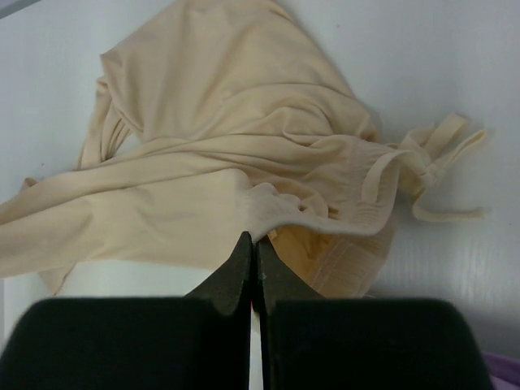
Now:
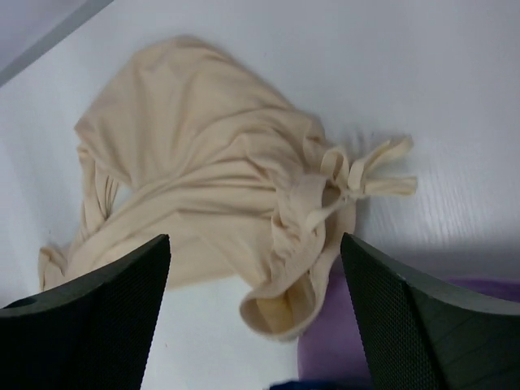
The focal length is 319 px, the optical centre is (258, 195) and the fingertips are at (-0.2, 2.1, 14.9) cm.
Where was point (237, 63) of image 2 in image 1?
[302, 27]
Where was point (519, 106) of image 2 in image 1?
out of view
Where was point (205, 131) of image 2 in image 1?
[242, 95]
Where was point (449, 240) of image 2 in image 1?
[502, 308]
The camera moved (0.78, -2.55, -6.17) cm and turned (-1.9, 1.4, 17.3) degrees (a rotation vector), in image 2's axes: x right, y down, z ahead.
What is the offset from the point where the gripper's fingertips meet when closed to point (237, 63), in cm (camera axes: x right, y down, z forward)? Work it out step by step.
Same point in image 1: (302, 27)
Lens distortion: small
With the camera's turn undone = (302, 27) rotated by (1.9, -1.4, -17.3) degrees = (241, 9)
Disparity in y = 9 − 63 = -54 px
Pixels from centre = 9 − 195 = -186 px
Depth = (focal length × move down − pixels from centre × move ahead) ÷ disparity = (319 × (-2.55) − (-186) × (-6.17)) ÷ (-54) = (-813.45 − 1147.62) ÷ (-54) = -1961.07 ÷ (-54) = 36.3 cm
Right of the camera = (x − centre x) × depth ÷ focal length = (237 − 258) × 36.3 ÷ 319 = -2.4 cm
Down from the camera = (y − centre y) × depth ÷ focal length = (63 − 195) × 36.3 ÷ 319 = -15.0 cm
Offset = (right, down, depth) − fingertips = (-2.4, -15.0, 36.3) − (-0.2, 2.1, 14.9) = (-2.2, -17.1, 21.4) cm
Is that point where the fingertips would close? no
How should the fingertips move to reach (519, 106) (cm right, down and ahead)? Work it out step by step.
Same point in image 1: out of view, so can't triangulate
Depth by eye ≈ 26.2 cm
Right of the camera ≈ 21.8 cm
Down from the camera ≈ -7.5 cm
Offset = (right, down, depth) − fingertips = (21.8, -7.5, 26.2) − (-0.2, 2.1, 14.9) = (22.0, -9.6, 11.3) cm
Is that point where the fingertips would close? no
